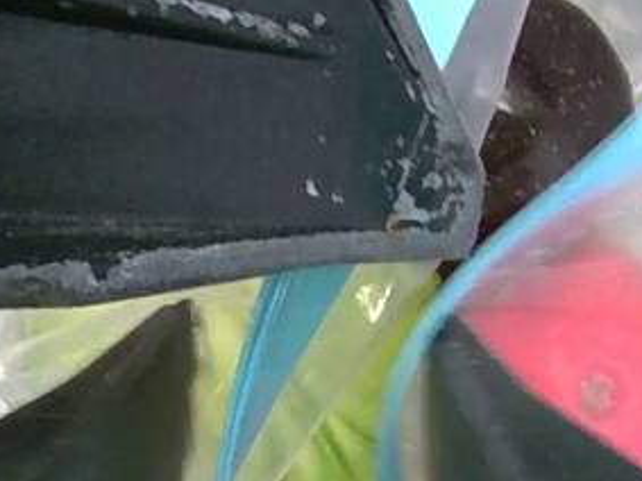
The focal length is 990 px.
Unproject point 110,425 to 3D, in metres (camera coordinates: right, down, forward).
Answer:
(-0.021, 0.018, 0.098)

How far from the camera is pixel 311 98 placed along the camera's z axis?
0.345ft

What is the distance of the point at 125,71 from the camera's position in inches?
3.49

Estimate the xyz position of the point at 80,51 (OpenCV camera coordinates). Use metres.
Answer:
(-0.021, -0.016, 0.085)

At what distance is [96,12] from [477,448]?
0.05 meters

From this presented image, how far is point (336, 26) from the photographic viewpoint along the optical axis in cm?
10.6

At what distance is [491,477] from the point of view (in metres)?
0.08

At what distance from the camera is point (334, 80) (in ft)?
0.35

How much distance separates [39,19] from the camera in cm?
8.1

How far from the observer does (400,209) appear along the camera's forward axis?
11.8 centimetres

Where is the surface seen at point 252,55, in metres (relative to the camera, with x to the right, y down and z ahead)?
(-0.007, -0.019, 0.099)

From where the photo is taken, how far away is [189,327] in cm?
13.8

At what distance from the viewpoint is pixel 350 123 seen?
110 millimetres
